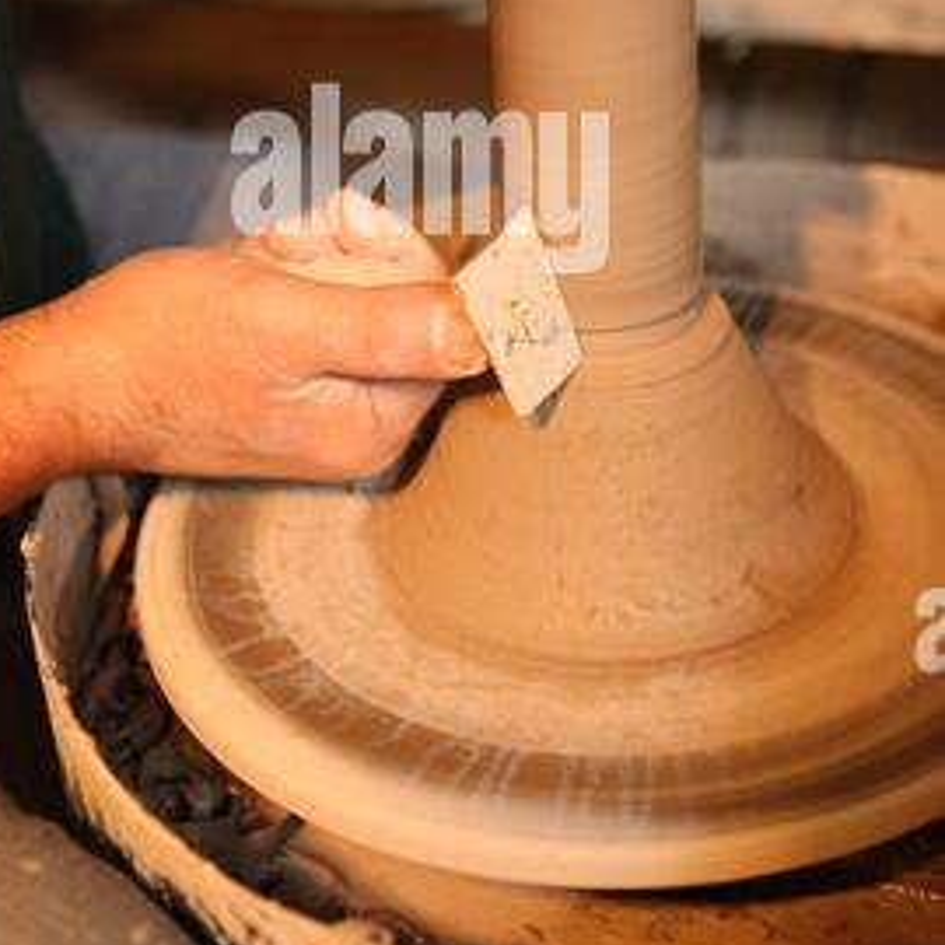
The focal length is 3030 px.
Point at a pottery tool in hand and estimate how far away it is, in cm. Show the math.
Pixel: (519, 316)
Endpoints: (509, 222), (537, 411)
Apparent size = √((537 − 509)² + (411 − 222)²) = 191 px
Physical size ≈ 6.7 cm
Depth = focal length × physical size ÷ apparent size = 3030 × 6.7 ÷ 191 = 106.3 cm
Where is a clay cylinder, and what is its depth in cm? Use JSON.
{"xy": [593, 15], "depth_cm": 103.9}
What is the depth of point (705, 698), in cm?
106.3
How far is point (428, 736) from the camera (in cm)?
106.1
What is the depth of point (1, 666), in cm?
138.3
